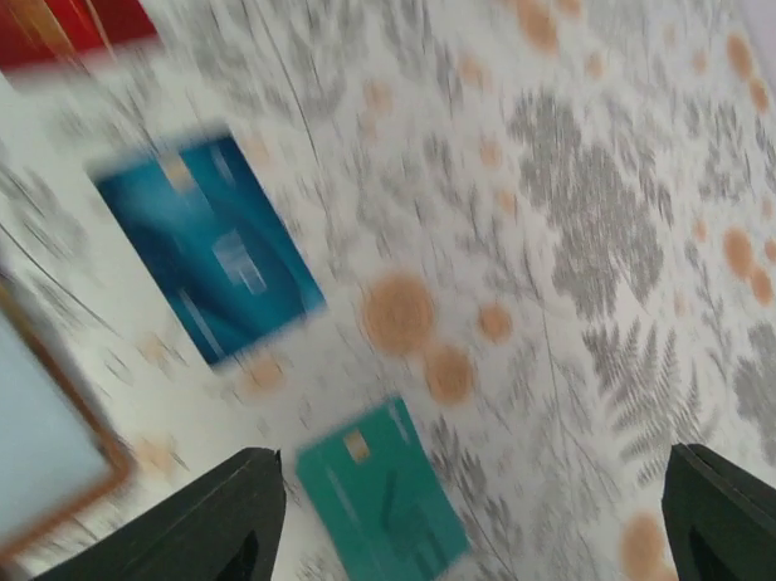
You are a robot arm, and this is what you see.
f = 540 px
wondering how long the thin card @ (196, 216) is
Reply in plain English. 80 mm end to end.
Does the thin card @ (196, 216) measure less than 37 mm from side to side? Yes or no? No.
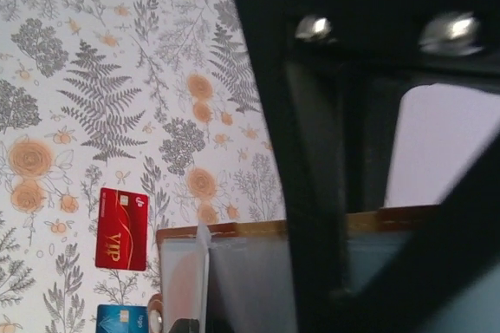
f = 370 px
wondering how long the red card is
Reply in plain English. 84 mm end to end.
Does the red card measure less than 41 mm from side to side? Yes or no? No.
